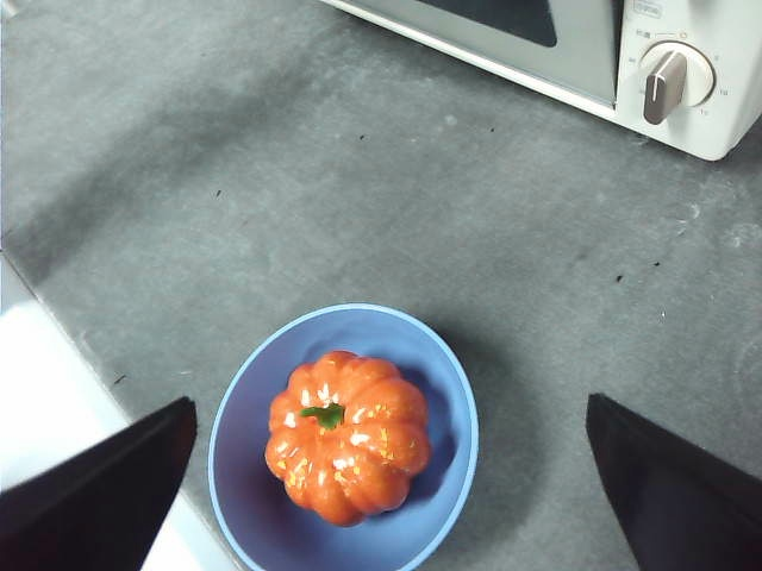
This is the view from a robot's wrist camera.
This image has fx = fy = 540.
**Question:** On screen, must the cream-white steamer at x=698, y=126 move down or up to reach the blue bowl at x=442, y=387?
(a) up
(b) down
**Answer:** (b) down

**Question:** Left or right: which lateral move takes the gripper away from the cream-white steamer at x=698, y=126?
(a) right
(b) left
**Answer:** (b) left

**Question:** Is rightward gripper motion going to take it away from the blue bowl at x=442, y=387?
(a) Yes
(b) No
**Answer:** (b) No

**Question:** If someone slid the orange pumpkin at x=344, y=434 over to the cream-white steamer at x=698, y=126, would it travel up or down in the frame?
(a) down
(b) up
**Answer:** (b) up

